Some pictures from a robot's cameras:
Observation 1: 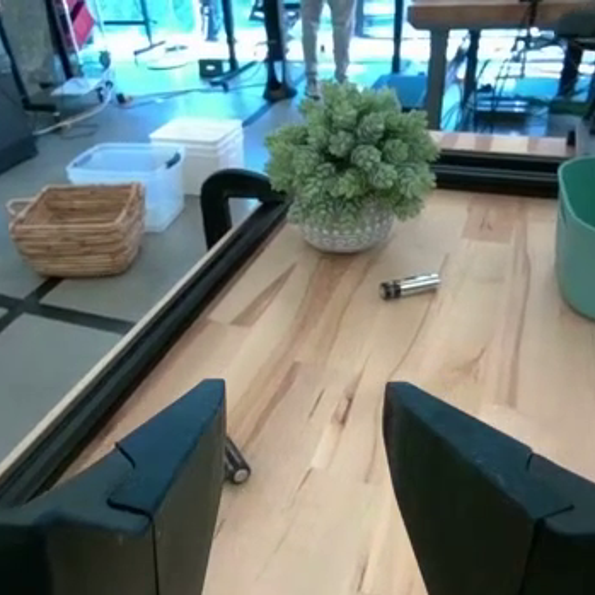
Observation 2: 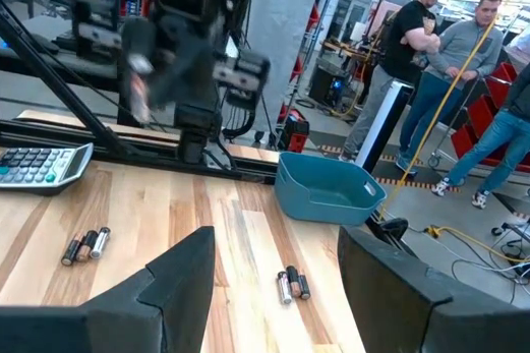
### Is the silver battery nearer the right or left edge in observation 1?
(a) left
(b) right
b

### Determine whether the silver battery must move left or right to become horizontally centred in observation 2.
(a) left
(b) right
b

